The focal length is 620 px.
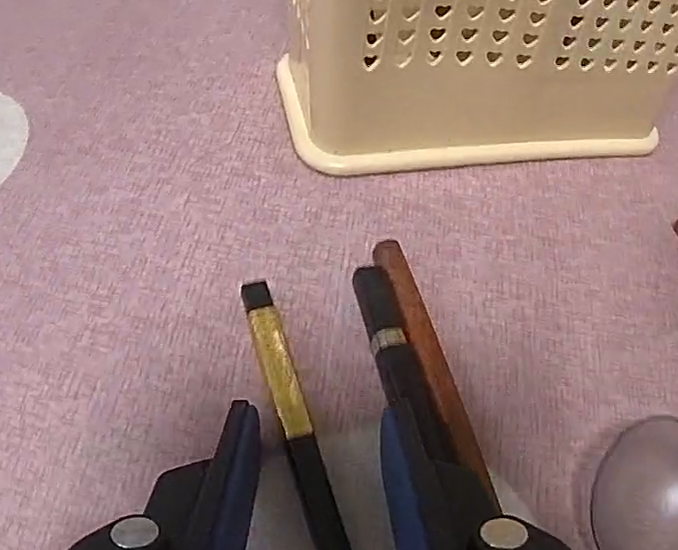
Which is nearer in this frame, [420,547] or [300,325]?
[420,547]

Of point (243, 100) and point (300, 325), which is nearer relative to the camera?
point (300, 325)

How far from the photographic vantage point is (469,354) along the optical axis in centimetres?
14.7

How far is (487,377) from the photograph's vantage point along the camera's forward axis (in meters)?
0.143

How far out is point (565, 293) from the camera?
160 millimetres

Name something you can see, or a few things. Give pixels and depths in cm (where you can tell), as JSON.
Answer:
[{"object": "gold band", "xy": [278, 373]}, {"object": "silver ring", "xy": [389, 337]}, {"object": "clear spoon", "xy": [655, 492]}, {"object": "pink dotted tablecloth", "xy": [18, 292], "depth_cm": 14.6}]

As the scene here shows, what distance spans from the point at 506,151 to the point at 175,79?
115mm

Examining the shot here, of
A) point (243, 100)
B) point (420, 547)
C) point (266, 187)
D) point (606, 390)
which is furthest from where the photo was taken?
point (243, 100)

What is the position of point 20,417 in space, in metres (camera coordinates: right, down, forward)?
(-0.074, 0.034, 0.126)

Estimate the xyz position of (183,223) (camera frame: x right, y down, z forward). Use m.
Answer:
(-0.042, -0.014, 0.164)

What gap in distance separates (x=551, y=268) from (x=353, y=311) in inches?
2.30

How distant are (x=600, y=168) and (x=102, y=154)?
6.38 inches

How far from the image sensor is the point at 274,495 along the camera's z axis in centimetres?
12.3

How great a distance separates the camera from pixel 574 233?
0.173 m

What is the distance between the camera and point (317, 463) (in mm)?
124

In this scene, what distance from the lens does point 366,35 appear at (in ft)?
0.471

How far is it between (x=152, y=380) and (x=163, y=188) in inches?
2.41

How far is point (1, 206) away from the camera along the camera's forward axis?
163 millimetres
